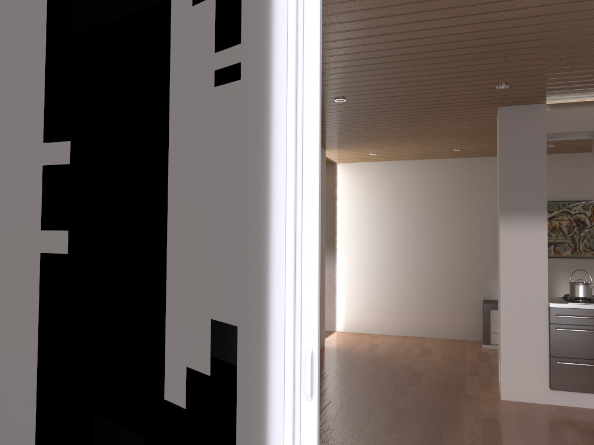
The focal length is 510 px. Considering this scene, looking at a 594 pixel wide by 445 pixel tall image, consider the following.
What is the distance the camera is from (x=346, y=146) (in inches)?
270

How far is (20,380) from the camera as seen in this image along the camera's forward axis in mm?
2098

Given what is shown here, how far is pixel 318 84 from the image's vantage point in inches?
69.5

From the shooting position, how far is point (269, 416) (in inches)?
68.8

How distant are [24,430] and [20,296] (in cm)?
54

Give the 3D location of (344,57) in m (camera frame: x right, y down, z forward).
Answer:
(0.32, -1.14, 3.54)

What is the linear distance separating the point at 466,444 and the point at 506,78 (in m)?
2.74

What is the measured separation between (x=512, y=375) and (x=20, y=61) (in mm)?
4505

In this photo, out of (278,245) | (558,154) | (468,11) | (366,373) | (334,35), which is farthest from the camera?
(558,154)

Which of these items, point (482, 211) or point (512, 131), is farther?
point (482, 211)

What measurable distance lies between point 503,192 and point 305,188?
11.6 ft

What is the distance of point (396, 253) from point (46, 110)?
6.45 metres

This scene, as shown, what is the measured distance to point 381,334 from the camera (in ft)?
26.2

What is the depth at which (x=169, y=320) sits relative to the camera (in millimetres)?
1886

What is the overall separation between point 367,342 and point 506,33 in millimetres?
5113

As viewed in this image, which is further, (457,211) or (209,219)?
(457,211)

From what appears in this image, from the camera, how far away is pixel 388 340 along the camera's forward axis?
750cm

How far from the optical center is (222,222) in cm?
183

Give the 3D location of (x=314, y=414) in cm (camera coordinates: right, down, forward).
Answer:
(6, 64, 173)

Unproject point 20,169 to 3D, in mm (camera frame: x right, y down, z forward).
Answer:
(-1153, -221, 2140)

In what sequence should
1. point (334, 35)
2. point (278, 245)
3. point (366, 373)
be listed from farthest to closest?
1. point (366, 373)
2. point (334, 35)
3. point (278, 245)

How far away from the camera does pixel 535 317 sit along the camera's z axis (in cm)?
463

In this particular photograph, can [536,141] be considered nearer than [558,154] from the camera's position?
Yes
